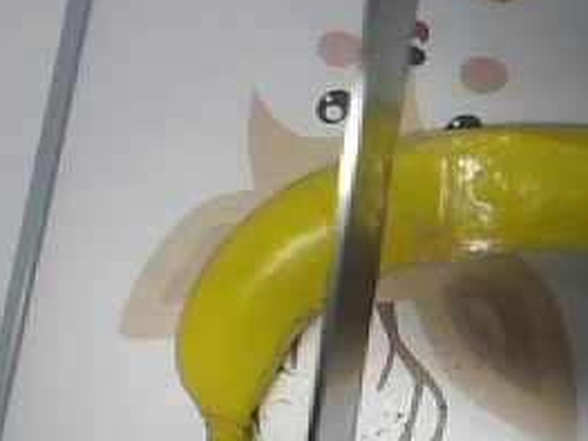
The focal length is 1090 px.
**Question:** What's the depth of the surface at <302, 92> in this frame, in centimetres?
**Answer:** 33.5

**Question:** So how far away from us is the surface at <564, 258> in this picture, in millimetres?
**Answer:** 318

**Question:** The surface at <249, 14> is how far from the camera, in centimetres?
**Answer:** 33.9

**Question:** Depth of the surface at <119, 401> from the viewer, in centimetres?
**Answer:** 34.9

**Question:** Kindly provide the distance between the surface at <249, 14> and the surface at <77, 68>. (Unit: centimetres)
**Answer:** 5.9

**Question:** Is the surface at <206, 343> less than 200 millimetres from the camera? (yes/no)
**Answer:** no

